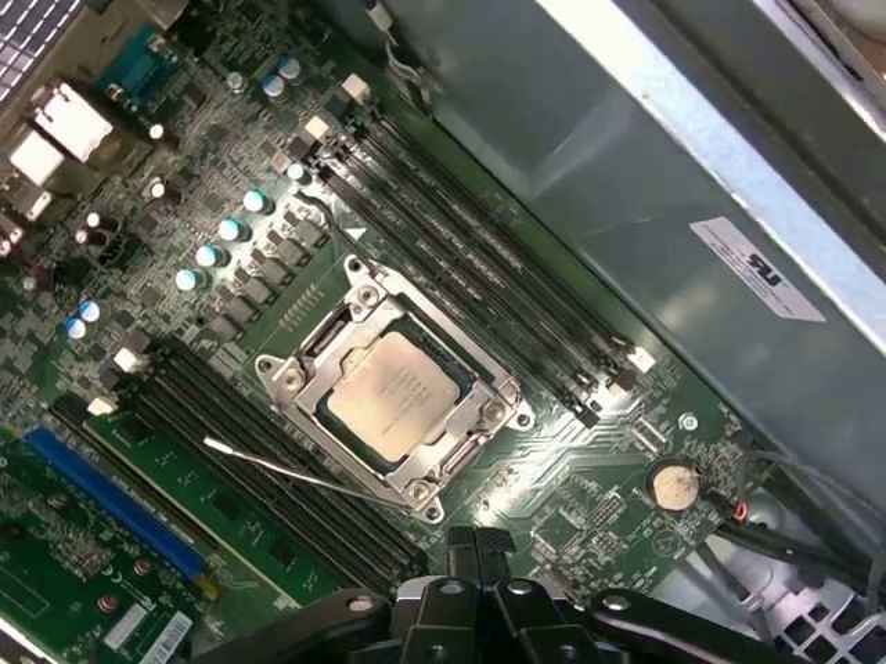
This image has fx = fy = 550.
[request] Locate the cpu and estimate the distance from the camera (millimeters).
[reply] [403, 401], 224 millimetres
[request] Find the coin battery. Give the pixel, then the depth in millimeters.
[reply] [672, 484], 231 millimetres
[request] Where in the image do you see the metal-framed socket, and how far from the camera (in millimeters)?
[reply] [308, 363], 228 millimetres
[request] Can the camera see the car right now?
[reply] No.
